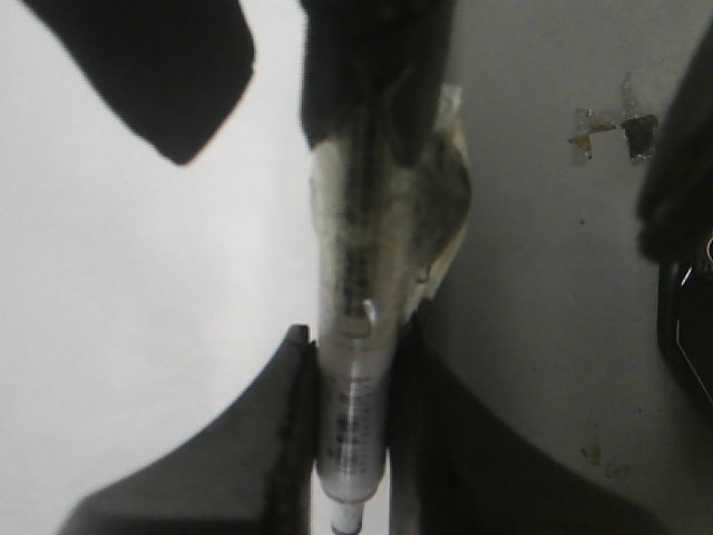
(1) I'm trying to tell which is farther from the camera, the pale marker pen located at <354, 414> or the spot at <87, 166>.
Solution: the spot at <87, 166>
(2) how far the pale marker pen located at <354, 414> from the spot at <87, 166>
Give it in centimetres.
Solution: 30.1 cm
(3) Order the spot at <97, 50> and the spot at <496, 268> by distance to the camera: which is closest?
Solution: the spot at <97, 50>
